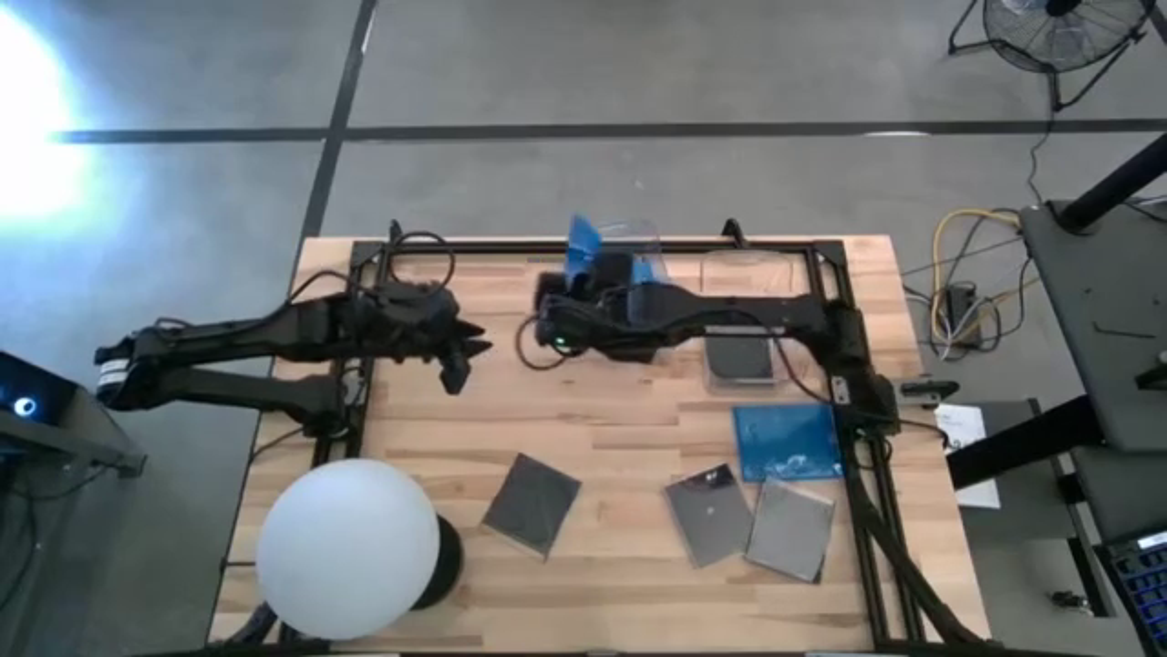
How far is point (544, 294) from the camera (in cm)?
78.4
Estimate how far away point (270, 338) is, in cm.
70.1
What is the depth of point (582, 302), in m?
0.81
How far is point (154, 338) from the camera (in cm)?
68.7
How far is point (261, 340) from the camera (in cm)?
70.2
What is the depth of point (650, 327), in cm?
65.6
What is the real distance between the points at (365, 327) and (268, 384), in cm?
25.7
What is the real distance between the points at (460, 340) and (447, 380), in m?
0.07
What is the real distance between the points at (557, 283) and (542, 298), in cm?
2.8
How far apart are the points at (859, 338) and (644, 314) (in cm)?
26.9
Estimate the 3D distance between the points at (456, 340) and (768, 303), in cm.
42.4
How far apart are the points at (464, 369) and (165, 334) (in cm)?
35.4
